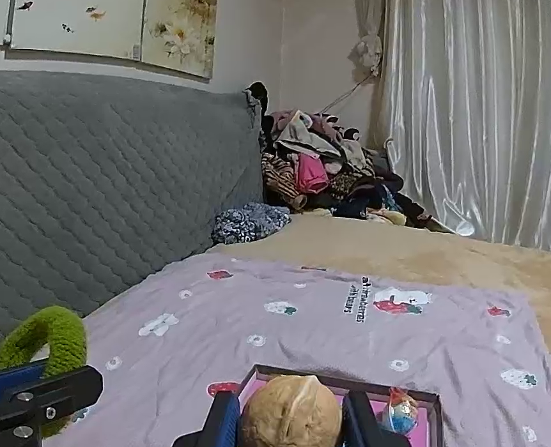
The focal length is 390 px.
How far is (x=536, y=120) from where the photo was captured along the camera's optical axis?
2.262 m

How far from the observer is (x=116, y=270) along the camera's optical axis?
99.5 centimetres

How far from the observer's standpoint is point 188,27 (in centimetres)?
164.9

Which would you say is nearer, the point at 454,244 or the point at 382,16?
the point at 454,244

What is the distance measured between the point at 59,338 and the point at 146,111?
45.23 inches

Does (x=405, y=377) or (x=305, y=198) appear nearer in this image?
(x=405, y=377)

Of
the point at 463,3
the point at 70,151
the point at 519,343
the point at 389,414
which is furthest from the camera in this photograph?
the point at 463,3

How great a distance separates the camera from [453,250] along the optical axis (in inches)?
56.17

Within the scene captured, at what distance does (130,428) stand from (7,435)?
0.471 m

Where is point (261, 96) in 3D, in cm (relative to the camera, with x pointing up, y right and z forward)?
(75.9, -8.9, 225.4)

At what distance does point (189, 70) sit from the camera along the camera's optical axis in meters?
1.720

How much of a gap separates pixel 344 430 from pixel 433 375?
60.9cm

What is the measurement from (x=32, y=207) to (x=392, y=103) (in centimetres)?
238.7

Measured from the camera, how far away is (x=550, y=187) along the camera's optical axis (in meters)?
2.315

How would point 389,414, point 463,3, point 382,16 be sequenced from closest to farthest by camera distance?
point 389,414, point 463,3, point 382,16

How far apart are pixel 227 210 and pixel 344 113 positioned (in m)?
1.538

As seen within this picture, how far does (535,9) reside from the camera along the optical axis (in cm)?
208.9

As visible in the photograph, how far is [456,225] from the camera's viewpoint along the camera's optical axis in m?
2.346

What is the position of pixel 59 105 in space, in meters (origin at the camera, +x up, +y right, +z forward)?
(0.318, -0.530, 0.842)

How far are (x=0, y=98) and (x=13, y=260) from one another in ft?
1.189

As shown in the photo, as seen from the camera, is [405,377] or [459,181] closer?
[405,377]

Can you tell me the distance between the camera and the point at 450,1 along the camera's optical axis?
2281mm

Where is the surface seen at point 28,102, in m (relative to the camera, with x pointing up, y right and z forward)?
(0.309, -0.565, 0.753)
